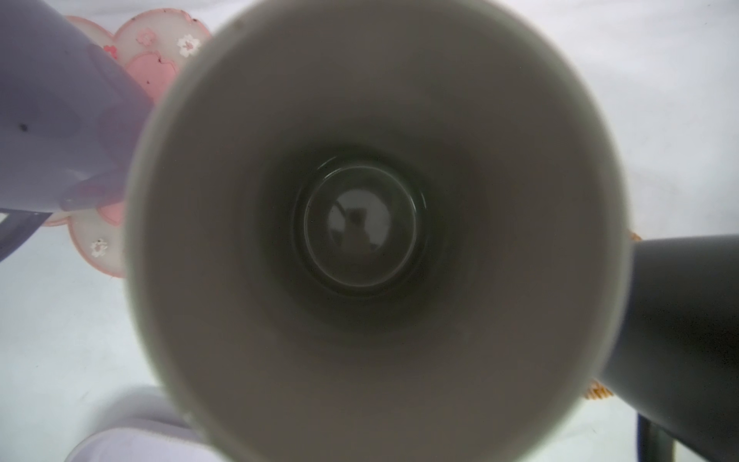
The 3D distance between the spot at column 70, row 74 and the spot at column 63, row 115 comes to 1.5 centimetres.
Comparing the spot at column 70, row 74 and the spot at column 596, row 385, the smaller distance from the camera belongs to the spot at column 70, row 74.
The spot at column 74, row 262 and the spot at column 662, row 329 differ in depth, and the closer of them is the spot at column 662, row 329.
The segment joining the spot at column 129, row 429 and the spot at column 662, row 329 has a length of 25.4 centimetres.
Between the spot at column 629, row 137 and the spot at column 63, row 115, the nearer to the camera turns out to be the spot at column 63, row 115.
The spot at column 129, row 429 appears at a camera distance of 14.3 centimetres.
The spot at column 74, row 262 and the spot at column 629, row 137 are 35.7 centimetres apart.
